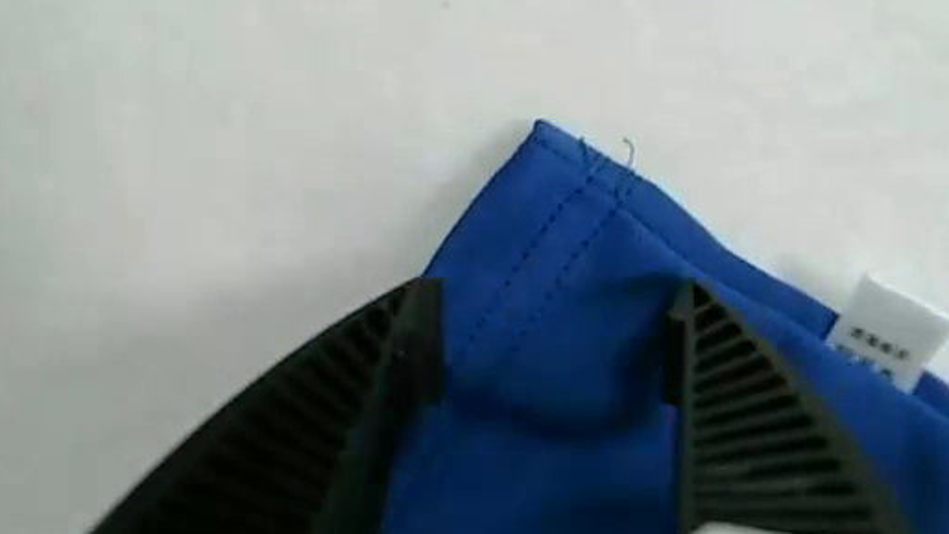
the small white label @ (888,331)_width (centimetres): 1.6
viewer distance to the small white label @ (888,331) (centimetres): 13.8
